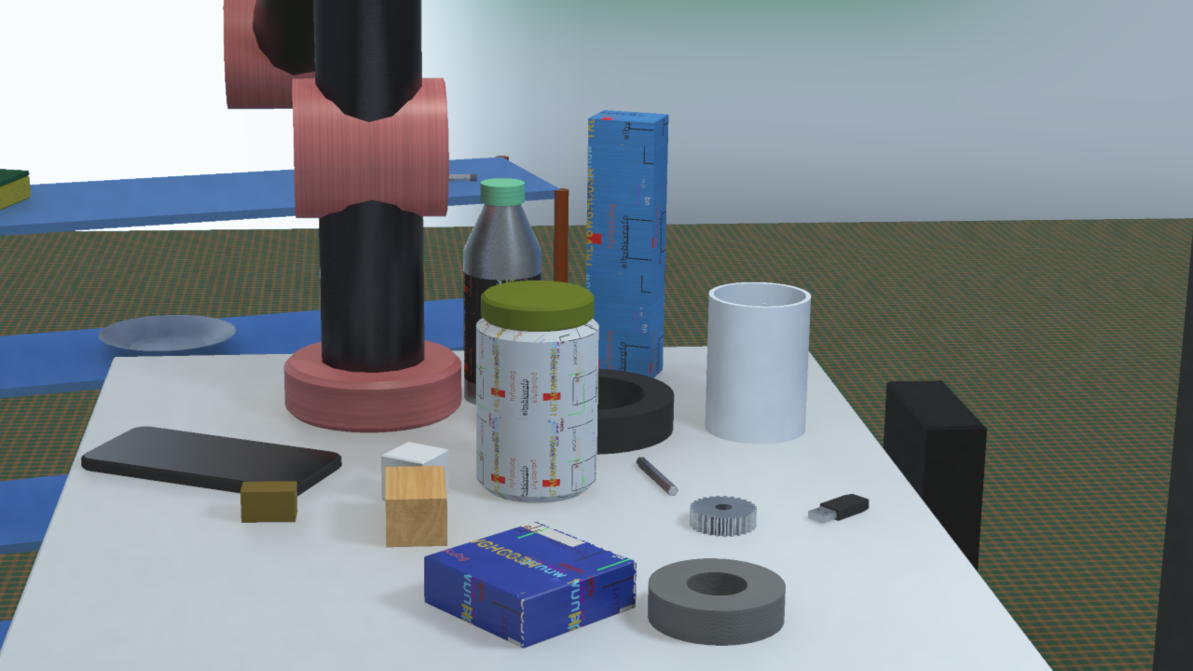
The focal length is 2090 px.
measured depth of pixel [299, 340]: 259 centimetres
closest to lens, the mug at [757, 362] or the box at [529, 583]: the box
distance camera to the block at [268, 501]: 121 centimetres
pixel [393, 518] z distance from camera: 118 centimetres
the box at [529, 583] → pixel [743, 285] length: 40 centimetres
